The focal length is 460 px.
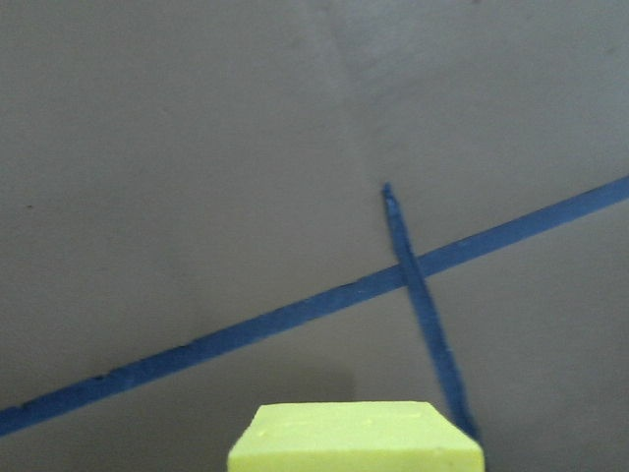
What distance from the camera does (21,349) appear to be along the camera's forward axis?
0.184 meters

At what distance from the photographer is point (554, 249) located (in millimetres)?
208

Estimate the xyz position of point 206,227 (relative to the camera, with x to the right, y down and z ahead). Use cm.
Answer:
(-4.6, -0.4, 19.5)

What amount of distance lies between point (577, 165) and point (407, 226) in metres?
0.088

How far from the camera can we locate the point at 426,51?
212 millimetres

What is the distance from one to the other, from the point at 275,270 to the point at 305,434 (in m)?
0.078

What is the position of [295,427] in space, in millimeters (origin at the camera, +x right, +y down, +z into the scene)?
(-6, 56, 136)

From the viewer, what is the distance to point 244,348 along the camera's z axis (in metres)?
0.191

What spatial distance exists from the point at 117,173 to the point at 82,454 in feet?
0.377

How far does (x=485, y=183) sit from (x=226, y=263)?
12.1cm

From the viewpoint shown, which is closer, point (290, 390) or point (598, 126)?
point (290, 390)

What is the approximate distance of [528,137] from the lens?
0.212 metres

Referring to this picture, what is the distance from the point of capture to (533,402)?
20.0 centimetres

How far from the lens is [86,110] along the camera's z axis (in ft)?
0.644

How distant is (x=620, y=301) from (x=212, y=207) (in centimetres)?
18.9

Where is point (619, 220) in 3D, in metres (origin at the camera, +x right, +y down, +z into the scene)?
(0.142, -0.008, 0.212)

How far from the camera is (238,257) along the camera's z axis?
194mm

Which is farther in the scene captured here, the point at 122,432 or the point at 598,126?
the point at 598,126

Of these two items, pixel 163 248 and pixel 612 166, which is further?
pixel 612 166

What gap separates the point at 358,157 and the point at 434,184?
0.120ft

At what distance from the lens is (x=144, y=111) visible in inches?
7.80
